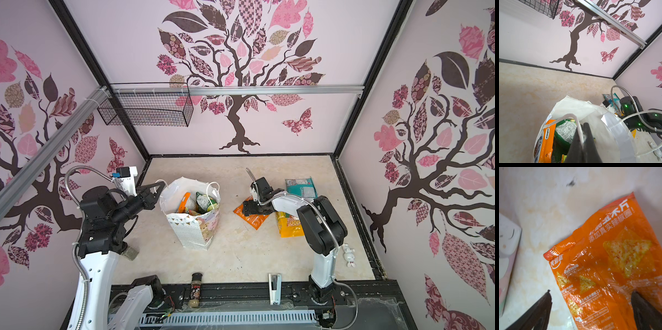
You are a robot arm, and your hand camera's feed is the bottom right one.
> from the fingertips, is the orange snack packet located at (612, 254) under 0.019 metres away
No
